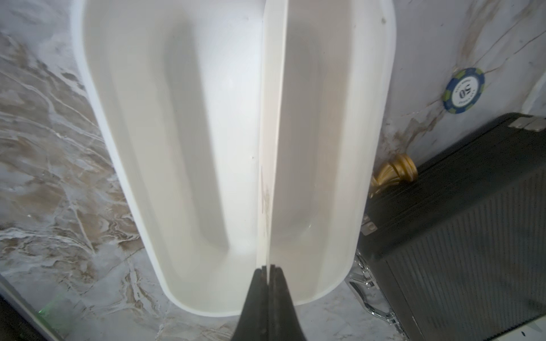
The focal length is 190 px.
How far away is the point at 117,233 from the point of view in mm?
204

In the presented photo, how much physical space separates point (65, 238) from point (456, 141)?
16.92 inches

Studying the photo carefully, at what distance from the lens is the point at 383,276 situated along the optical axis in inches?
7.38

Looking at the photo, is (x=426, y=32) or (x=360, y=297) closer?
(x=426, y=32)

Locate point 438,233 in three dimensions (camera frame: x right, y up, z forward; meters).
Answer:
(0.152, -0.053, 0.171)

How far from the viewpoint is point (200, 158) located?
0.18 metres

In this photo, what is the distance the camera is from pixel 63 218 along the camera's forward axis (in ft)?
0.62

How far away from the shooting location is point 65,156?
6.61 inches

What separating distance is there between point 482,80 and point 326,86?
16.2 cm

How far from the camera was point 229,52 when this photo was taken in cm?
15.1

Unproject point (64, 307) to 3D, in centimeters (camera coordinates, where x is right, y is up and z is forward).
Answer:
(-25.2, -15.9, 23.6)

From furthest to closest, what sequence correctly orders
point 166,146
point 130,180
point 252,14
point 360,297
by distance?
1. point 360,297
2. point 166,146
3. point 252,14
4. point 130,180

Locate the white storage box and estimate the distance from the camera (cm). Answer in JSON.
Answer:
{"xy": [124, 147], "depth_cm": 11.3}

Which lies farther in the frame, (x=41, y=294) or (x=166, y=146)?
(x=41, y=294)

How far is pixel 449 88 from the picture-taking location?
18.5cm

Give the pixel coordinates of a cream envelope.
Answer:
(273, 118)

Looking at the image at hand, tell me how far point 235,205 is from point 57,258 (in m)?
0.20

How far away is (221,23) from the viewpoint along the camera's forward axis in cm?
14.4

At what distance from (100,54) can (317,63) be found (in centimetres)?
14.4
